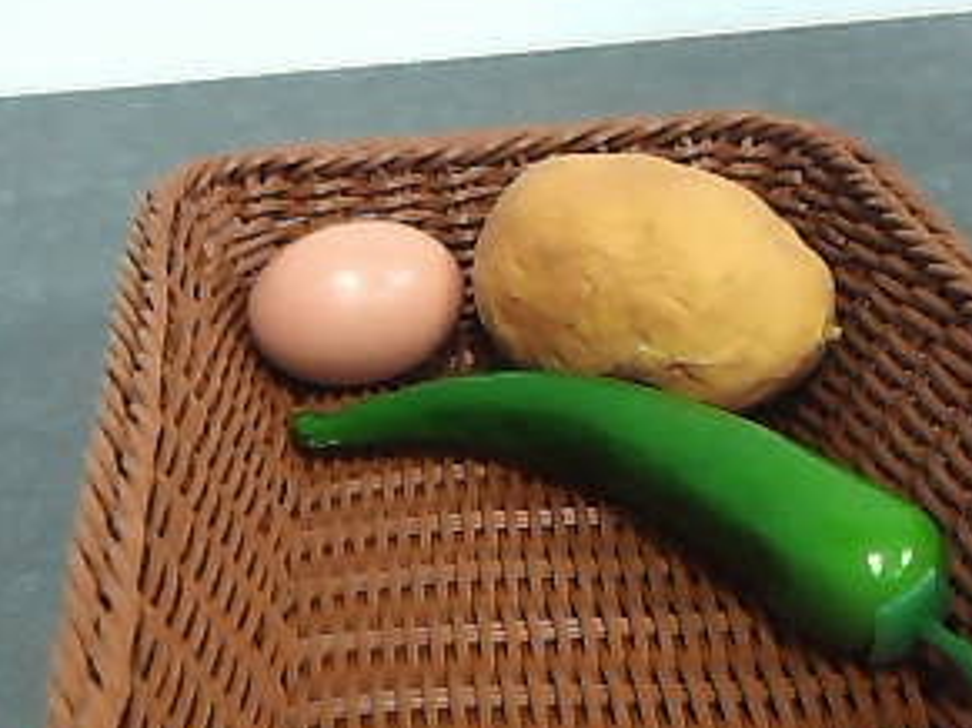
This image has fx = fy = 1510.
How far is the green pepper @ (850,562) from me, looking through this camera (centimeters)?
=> approximately 29.1 cm
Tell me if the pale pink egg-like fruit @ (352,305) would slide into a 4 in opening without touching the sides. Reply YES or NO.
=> YES
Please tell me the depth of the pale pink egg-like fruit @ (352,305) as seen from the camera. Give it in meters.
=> approximately 0.396 m
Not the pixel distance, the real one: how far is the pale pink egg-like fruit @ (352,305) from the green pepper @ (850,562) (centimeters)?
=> approximately 15.3 cm
